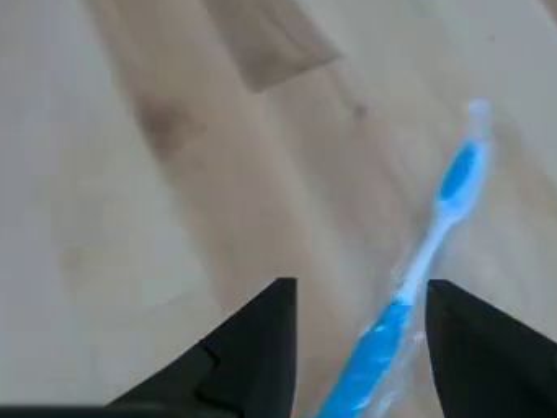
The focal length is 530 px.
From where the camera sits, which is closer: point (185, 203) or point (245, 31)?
point (185, 203)

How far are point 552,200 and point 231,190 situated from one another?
121 mm

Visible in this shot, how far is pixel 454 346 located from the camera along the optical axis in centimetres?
8.6

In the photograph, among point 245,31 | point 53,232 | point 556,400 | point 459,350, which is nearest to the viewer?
point 556,400

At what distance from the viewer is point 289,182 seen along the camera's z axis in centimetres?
19.6

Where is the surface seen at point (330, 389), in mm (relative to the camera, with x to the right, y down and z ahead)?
(18, 60, 175)

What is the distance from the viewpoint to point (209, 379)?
65 millimetres

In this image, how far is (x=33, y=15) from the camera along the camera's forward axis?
217 millimetres

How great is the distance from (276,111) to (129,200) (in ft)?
0.21

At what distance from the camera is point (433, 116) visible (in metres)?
0.20

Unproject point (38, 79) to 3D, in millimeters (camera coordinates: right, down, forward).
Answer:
(-92, -50, 208)

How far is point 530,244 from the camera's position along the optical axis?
18.9cm

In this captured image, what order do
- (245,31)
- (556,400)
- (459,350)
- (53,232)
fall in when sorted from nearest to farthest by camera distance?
(556,400) → (459,350) → (53,232) → (245,31)

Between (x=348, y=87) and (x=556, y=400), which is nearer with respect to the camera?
(x=556, y=400)

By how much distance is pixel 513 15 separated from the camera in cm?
21.7

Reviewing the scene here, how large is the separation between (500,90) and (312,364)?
0.13 meters

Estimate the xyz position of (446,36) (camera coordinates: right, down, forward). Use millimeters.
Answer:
(69, -71, 214)

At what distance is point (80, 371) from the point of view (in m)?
0.18

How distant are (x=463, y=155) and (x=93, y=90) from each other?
0.14 m

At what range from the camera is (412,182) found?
19.6 cm

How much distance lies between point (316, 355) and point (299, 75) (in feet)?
0.35

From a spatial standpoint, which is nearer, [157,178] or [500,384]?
[500,384]
